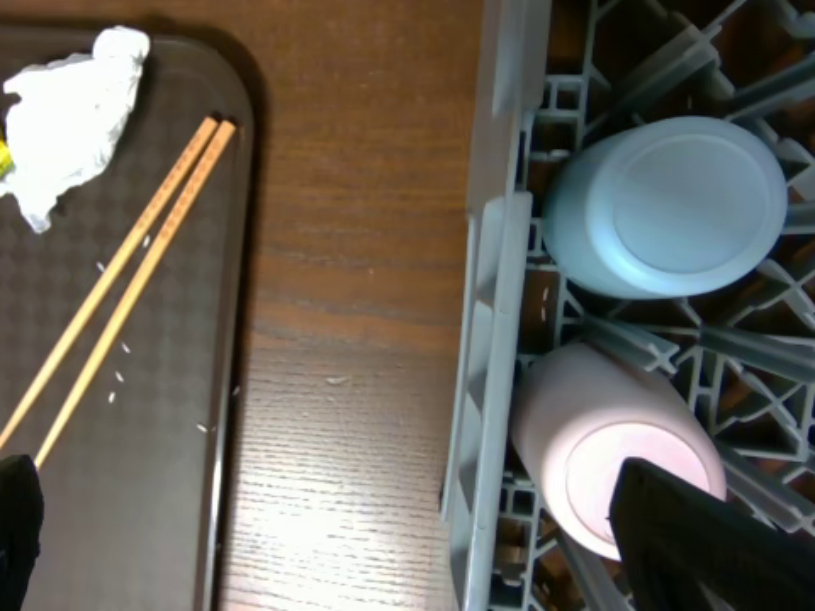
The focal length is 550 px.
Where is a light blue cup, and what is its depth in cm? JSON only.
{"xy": [669, 197], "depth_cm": 17.1}
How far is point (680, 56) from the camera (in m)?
0.184
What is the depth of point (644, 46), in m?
0.259
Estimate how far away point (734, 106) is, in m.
0.241
